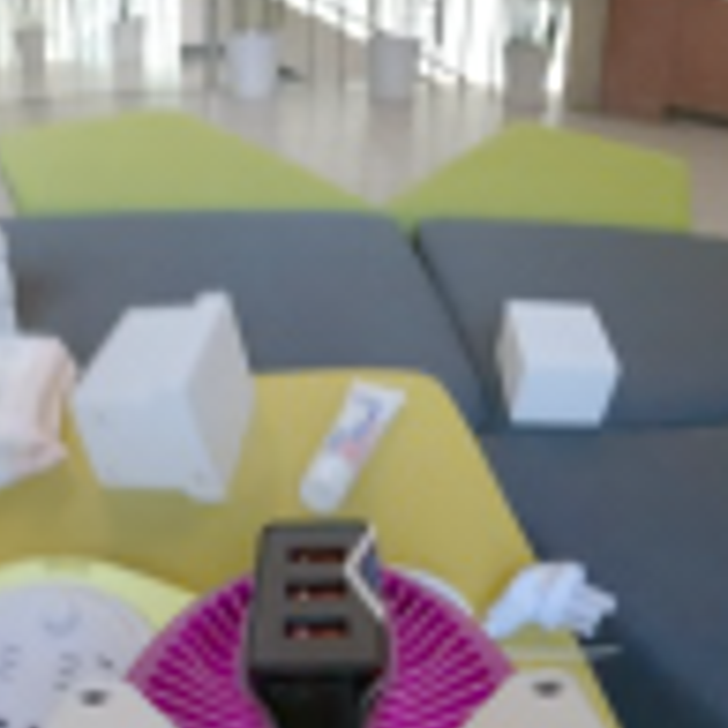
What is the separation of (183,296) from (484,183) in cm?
64.6

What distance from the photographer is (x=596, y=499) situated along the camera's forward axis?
0.446 metres

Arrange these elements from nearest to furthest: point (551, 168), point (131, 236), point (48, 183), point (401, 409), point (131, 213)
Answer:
point (401, 409) < point (131, 236) < point (131, 213) < point (48, 183) < point (551, 168)

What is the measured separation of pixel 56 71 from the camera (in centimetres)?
479.9

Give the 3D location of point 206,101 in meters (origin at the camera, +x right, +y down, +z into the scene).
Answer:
(-0.939, -1.591, 3.683)

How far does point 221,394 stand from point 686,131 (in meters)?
4.937

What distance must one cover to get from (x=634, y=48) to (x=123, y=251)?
4686mm

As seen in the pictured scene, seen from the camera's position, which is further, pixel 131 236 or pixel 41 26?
pixel 41 26

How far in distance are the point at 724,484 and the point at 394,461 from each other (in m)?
0.277

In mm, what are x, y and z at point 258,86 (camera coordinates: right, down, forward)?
(-615, -1676, 3689)

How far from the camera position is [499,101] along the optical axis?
424.5 cm

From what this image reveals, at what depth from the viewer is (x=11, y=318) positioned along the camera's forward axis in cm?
53.7

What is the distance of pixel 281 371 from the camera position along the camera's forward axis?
0.555m

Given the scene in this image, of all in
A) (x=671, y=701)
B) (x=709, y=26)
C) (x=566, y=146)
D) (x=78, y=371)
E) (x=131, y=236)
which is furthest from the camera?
(x=709, y=26)

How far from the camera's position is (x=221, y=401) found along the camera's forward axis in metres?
0.373

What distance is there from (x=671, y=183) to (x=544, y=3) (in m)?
3.876

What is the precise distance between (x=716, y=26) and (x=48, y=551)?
5.724m

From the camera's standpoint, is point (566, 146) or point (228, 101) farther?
point (228, 101)

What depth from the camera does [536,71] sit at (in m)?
4.268

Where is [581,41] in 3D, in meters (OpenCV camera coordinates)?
(1.695, -2.373, 4.321)

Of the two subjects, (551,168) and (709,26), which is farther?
(709,26)

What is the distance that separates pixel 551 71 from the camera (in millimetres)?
4615

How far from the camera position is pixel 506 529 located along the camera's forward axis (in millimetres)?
363
